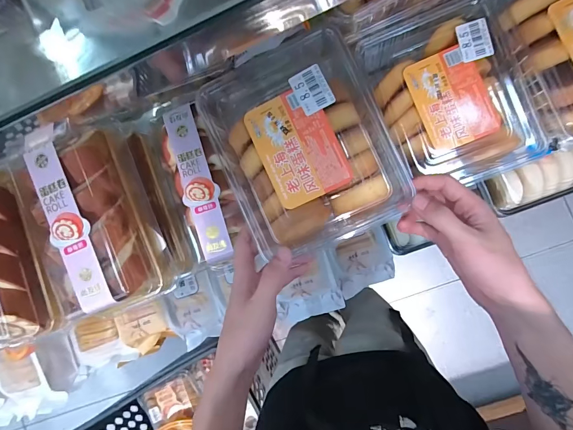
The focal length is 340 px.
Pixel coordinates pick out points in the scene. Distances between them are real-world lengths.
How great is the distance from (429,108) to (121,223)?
13.70 inches

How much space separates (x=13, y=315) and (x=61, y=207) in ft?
0.447

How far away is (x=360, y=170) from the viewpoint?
30.1cm

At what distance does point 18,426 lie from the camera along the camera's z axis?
1.439 meters

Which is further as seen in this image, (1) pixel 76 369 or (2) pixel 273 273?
(1) pixel 76 369

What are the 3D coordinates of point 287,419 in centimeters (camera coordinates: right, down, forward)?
(0.2, 26.2, 43.3)

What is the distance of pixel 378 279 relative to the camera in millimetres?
639

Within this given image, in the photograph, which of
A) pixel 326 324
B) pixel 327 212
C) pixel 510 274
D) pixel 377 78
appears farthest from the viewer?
pixel 326 324

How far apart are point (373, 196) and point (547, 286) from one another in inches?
55.15

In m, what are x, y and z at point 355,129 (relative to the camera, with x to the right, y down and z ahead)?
(0.063, -0.078, 0.308)

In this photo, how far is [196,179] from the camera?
390 millimetres

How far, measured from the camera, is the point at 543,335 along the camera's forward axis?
0.880 feet

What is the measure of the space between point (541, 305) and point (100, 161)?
43.1 cm

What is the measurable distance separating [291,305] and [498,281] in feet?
1.485

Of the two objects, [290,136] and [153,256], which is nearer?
[290,136]

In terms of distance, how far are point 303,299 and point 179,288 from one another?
24.7cm

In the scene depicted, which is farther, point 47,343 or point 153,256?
point 47,343

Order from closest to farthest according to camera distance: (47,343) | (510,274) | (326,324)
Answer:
(510,274)
(47,343)
(326,324)

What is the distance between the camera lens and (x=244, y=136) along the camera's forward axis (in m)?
0.320

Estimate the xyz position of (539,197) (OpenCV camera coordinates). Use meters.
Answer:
(0.369, -0.025, 0.493)

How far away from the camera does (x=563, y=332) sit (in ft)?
0.879

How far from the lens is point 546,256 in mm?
1261

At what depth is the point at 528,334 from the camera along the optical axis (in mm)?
274
